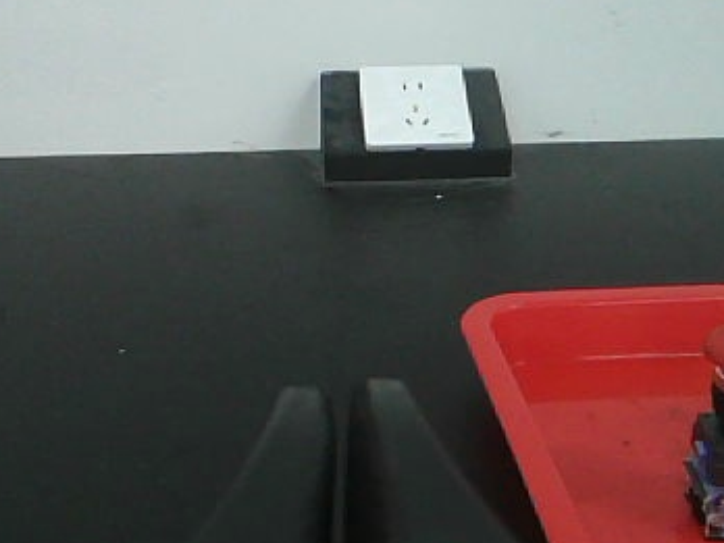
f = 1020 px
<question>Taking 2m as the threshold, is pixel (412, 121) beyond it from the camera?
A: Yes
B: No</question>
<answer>B</answer>
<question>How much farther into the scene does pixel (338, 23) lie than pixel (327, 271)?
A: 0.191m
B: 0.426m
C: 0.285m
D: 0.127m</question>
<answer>A</answer>
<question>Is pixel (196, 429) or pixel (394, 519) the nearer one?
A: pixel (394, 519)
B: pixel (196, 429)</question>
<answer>A</answer>
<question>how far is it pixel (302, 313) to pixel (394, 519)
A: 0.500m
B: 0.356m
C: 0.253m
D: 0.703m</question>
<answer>A</answer>
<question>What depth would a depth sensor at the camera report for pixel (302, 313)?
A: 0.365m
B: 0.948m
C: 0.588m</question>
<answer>C</answer>
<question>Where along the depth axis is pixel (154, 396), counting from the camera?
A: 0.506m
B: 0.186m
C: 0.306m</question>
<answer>A</answer>
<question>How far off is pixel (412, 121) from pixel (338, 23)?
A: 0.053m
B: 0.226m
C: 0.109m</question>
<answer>C</answer>
